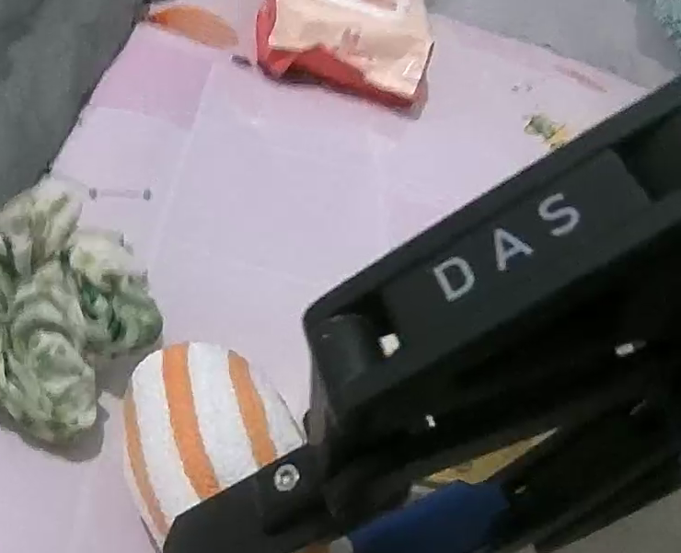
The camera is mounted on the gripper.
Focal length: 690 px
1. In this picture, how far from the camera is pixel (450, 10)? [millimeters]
2111 mm
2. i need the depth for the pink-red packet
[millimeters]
424 mm
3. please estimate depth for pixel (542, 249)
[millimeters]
80 mm
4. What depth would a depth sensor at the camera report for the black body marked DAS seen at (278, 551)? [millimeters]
116 mm
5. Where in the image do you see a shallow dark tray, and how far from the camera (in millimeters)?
not in this picture
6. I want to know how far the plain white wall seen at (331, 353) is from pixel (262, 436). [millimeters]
not in frame
